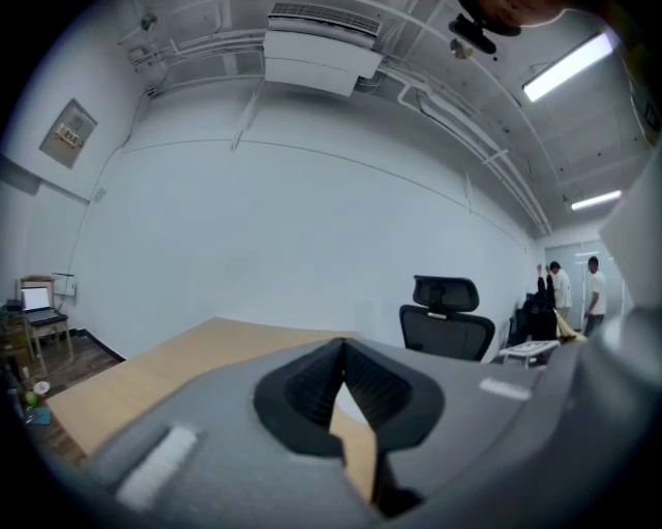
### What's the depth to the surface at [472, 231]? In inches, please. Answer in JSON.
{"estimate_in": 62.4}

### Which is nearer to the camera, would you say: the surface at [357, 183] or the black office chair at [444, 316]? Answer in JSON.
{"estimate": "black office chair at [444, 316]"}

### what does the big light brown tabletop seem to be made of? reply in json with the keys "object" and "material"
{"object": "tabletop", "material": "wood"}

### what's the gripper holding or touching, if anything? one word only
nothing

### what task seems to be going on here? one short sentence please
no clear task is visible, the gripper is just near a table in an office-like room.

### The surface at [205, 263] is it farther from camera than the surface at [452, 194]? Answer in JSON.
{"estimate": false}

